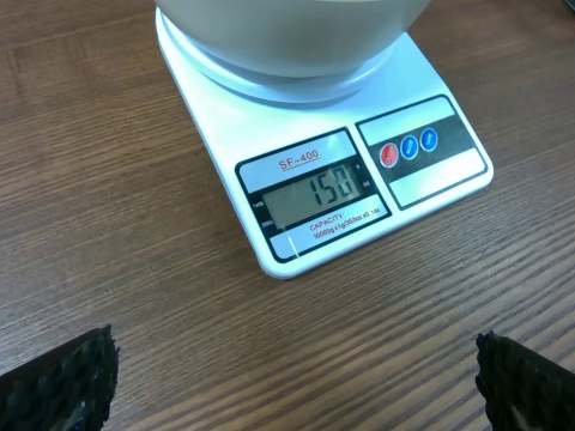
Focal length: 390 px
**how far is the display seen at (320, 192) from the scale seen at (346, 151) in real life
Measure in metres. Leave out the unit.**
0.029

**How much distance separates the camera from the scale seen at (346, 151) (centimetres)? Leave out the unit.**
21.1

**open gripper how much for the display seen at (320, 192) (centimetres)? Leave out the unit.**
1.9

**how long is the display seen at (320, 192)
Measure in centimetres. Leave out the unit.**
5.0

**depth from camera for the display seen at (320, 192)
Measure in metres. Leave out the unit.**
0.201

